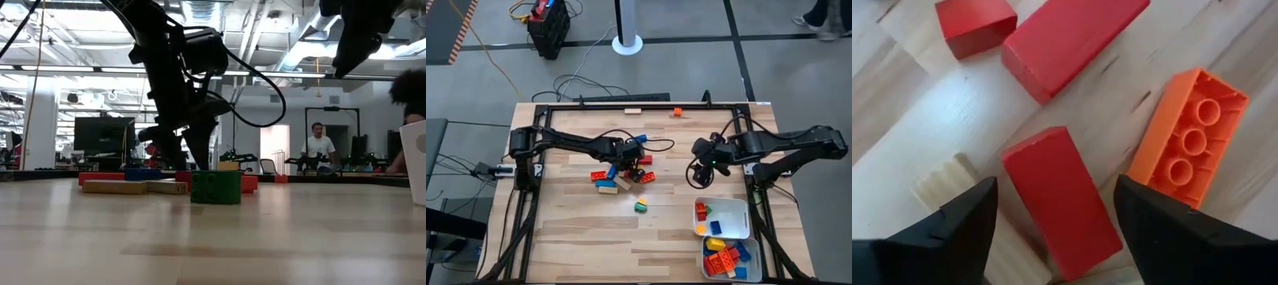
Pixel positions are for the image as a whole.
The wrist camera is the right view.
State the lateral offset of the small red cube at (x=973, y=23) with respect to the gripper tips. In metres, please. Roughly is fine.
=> 0.03 metres left.
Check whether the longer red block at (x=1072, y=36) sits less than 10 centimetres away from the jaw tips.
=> Yes.
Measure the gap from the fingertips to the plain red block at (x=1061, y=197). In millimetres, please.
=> 6 millimetres.
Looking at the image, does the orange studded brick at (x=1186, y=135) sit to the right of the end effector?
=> Yes.
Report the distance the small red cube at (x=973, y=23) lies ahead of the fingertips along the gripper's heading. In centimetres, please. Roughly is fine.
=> 2 centimetres.
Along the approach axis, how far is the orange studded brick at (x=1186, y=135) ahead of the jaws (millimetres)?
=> 22 millimetres.
